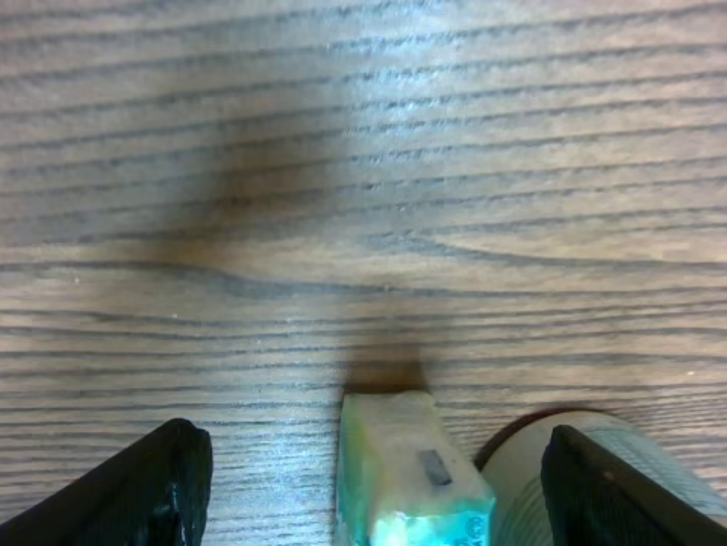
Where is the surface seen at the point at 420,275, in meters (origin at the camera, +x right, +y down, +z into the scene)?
(0.016, 0.001, 0.140)

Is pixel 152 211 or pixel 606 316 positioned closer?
pixel 152 211

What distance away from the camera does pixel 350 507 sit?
12.3 cm

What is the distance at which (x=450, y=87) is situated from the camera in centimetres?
12.9

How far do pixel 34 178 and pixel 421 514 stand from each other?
12.0 centimetres

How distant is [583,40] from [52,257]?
0.150 m

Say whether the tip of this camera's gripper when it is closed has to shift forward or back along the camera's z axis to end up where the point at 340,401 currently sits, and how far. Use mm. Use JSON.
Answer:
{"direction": "forward", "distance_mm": 51}

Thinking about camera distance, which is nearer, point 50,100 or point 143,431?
point 50,100

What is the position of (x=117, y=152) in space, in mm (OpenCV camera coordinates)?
(-61, -30, 123)

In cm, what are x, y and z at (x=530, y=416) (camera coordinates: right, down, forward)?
(5.3, 4.6, 15.6)

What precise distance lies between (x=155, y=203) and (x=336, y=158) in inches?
1.89

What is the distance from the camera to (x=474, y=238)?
139mm

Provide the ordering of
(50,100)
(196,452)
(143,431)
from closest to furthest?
(196,452), (50,100), (143,431)

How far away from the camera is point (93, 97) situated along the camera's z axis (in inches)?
4.69

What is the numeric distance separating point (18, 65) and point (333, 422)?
12.2 centimetres

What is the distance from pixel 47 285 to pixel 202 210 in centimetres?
4.4

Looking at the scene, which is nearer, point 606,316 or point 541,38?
point 541,38

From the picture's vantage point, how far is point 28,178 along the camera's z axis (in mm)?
121

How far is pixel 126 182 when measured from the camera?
12.4 centimetres

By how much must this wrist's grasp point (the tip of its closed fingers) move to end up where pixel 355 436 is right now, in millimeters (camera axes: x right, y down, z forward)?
(-3, 9, 35)

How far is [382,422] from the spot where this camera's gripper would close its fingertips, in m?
0.035

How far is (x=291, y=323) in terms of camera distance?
0.138 metres

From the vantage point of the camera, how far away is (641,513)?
63mm

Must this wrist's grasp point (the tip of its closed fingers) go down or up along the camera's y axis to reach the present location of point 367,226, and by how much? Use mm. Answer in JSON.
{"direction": "up", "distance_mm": 47}

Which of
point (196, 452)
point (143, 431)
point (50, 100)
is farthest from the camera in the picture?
point (143, 431)

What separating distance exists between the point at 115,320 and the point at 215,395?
0.111 feet

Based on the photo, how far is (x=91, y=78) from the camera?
0.118 metres
